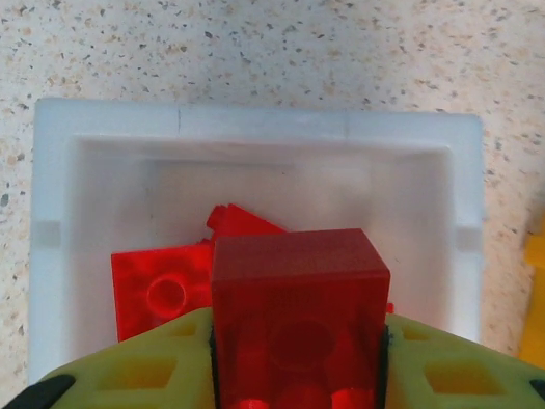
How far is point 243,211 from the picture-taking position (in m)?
0.15

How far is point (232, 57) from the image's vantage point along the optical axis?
184mm

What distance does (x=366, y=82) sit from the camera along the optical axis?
7.37 inches

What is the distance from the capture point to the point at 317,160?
18.0cm

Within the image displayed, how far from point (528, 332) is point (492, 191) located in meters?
0.07

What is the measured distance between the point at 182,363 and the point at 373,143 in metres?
0.07

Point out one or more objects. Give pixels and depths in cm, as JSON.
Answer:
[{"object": "red brick", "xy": [300, 280], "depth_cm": 7.0}, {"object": "white bin", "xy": [259, 125], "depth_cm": 10.8}]

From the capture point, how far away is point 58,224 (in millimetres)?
106

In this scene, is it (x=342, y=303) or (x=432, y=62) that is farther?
(x=432, y=62)

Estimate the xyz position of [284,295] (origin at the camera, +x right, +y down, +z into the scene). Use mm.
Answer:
(2, 16, 71)

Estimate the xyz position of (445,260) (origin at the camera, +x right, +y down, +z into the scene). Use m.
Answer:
(0.049, 0.016, 0.112)

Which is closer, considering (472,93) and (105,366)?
(105,366)

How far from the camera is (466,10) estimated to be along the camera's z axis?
189 mm

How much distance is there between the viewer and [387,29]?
18.7 cm

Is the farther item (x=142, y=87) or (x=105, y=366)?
(x=142, y=87)

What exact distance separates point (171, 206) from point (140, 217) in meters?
0.01

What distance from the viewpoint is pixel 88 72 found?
0.597ft

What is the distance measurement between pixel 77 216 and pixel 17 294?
4.00 inches
